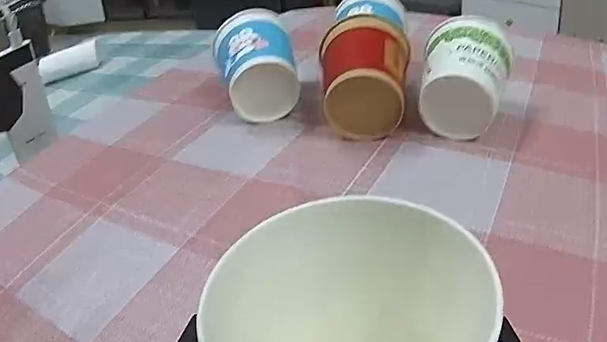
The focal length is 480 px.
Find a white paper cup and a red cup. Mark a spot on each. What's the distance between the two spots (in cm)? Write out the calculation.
White paper cup: at (469, 57), depth ≈ 32.3 cm
Red cup: at (365, 54), depth ≈ 33.2 cm
Difference in the image plane ≈ 7.4 cm
Depth difference = 33.2 − 32.3 = 0.9 cm
Distance = √(difference in the image plane² + depth difference²) = √(7.4² + 0.9²) = 7.5 cm
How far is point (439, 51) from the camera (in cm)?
34.0
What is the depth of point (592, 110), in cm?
37.9
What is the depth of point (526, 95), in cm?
40.4
